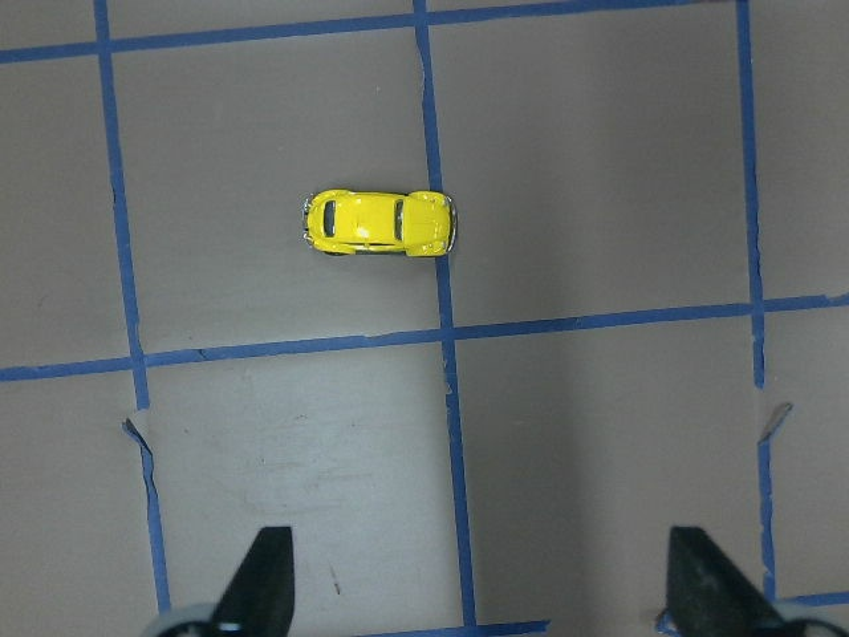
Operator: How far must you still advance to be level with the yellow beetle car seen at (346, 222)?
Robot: 12 in
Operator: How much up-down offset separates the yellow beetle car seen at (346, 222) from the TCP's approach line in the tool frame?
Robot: Up: 4 in
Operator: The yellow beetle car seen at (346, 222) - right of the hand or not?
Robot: No
